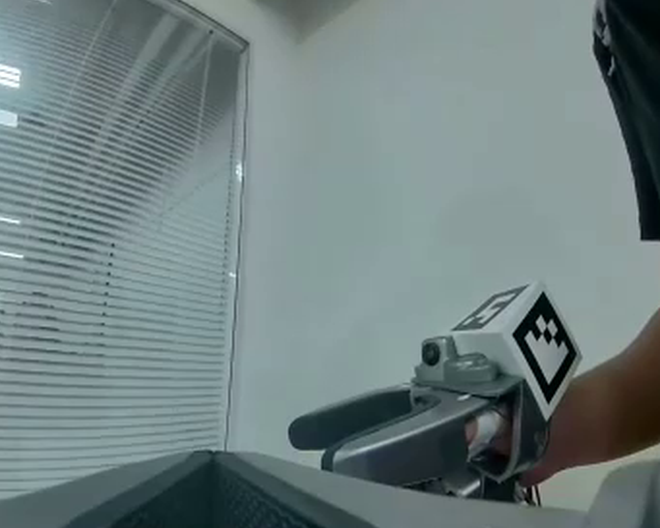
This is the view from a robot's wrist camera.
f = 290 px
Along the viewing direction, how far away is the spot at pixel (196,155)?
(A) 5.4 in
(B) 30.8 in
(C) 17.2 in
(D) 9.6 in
(B) 30.8 in
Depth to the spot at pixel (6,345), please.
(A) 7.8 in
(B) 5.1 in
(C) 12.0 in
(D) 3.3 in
(C) 12.0 in
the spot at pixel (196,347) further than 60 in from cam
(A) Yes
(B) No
(B) No
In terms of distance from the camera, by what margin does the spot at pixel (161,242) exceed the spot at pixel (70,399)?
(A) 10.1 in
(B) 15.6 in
(A) 10.1 in
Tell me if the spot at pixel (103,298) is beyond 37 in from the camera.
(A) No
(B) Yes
(A) No
